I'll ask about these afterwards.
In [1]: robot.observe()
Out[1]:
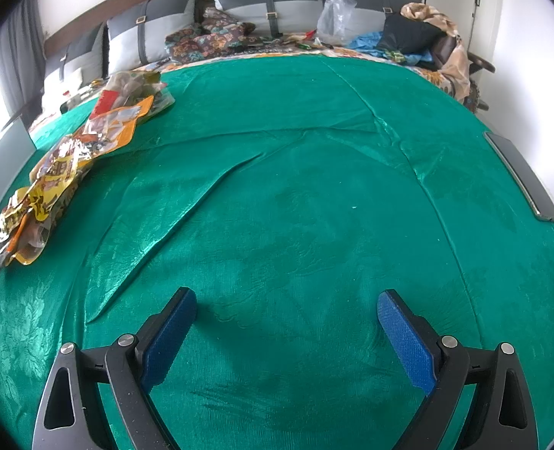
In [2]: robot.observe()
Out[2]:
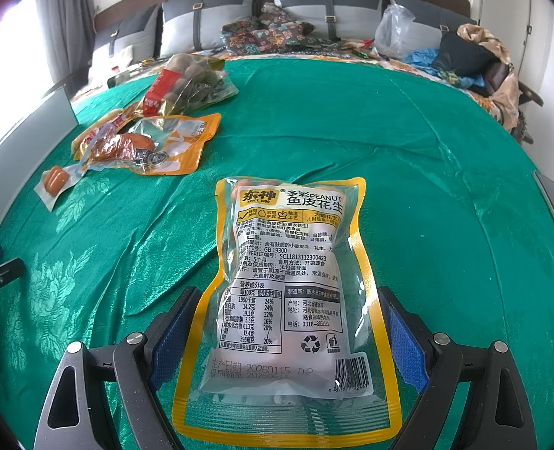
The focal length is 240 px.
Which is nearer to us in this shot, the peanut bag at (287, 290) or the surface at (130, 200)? the peanut bag at (287, 290)
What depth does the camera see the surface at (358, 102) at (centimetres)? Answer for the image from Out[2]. 26.5 cm
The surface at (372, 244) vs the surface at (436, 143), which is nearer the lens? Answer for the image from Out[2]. the surface at (372, 244)
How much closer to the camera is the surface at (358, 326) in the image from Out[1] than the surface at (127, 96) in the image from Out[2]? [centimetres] 26.4 cm
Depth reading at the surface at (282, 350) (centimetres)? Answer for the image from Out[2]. 8.7 cm
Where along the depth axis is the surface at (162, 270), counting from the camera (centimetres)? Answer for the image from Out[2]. 13.2 cm
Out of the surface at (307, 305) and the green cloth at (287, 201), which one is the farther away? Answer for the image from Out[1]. the green cloth at (287, 201)
